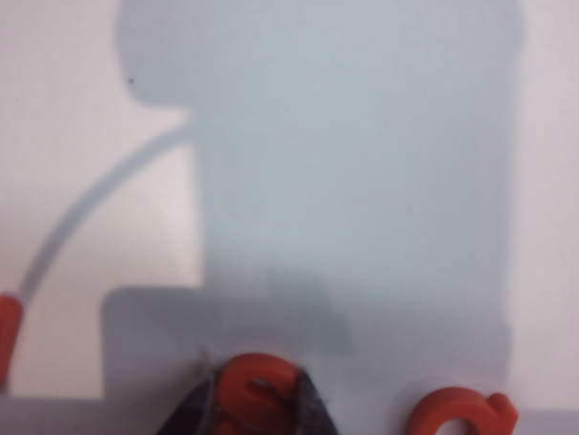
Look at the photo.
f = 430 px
Input: In this picture, how far from the camera is pixel x=222, y=359 in cm? Leave out the unit.
Output: 9.9
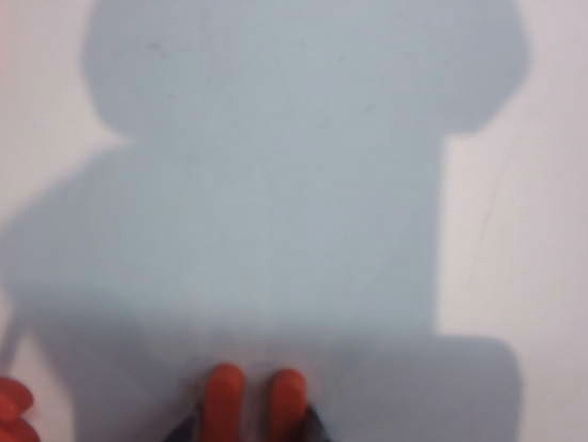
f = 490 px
Input: In this picture, how far from the camera is pixel x=137, y=107 in cm? Leave out the unit.
Output: 8.6
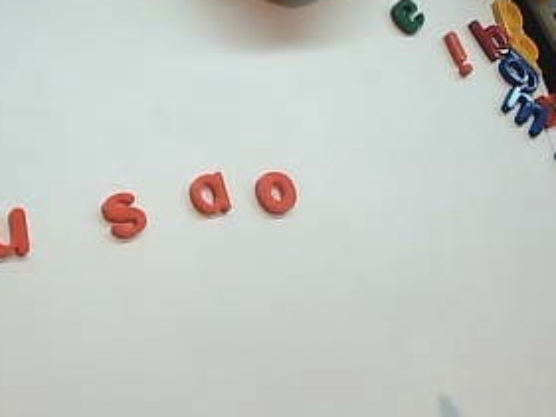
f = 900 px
Input: In this picture, how far from the camera is pixel x=190, y=261 in cm? Leave out the unit.
Output: 47.3
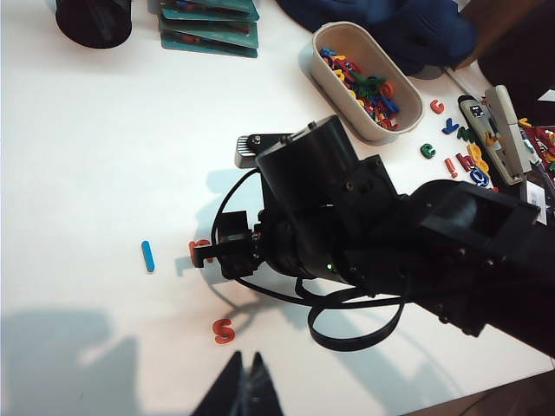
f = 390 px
Input: In this picture, how far from the camera is pixel x=297, y=139 in cm? Leave out the unit.
Output: 23.0
